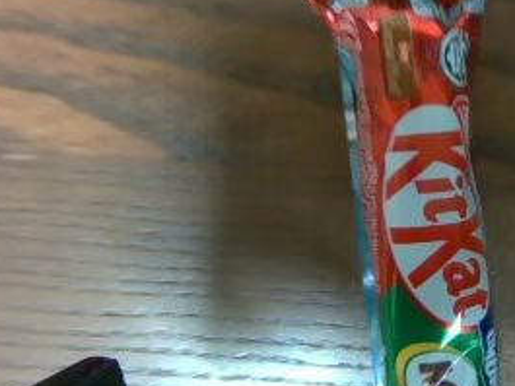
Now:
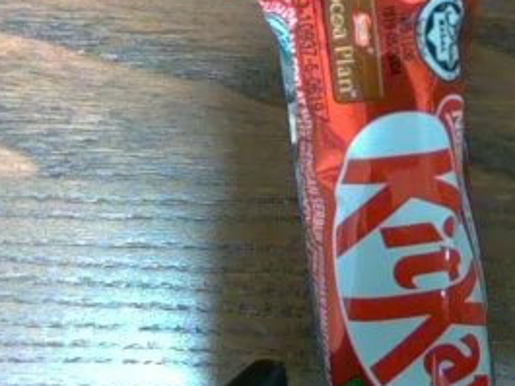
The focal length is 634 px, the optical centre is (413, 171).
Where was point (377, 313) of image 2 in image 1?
[412, 238]
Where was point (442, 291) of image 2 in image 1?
[455, 225]
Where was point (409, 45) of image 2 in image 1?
[434, 63]
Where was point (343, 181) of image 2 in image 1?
[390, 149]
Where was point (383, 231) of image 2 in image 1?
[416, 182]
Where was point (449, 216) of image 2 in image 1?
[459, 174]
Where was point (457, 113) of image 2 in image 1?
[465, 108]
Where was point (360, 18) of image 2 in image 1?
[403, 45]
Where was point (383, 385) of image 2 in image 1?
[415, 287]
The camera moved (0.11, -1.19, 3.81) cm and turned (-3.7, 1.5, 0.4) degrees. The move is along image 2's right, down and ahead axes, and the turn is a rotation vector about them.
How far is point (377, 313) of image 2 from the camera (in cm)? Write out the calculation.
Same point in image 1: (412, 238)
Lens distortion: small
With the camera's turn undone = (412, 238) rotated by (3.7, -1.5, -0.4) degrees = (396, 197)
Shift in y = 197 - 313 = -116 px
Pixels from centre = 197 - 171 = 26 px
Depth = (focal length * move down - pixels from centre * move ahead) / shift = (634 * (-1.19) - 26 * 3.81) / (-116) = (-754.46 - 99.06) / (-116) = -853.52 / (-116) = 7.4 cm
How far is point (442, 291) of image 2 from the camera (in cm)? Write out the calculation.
Same point in image 1: (455, 225)
Lens distortion: small
With the camera's turn undone = (455, 225) rotated by (3.7, -1.5, -0.4) degrees = (438, 184)
Shift in y = 184 - 291 = -107 px
Pixels from centre = 184 - 171 = 13 px
Depth = (focal length * move down - pixels from centre * move ahead) / shift = (634 * (-1.19) - 13 * 3.81) / (-107) = (-754.46 - 49.53) / (-107) = -803.99 / (-107) = 7.5 cm
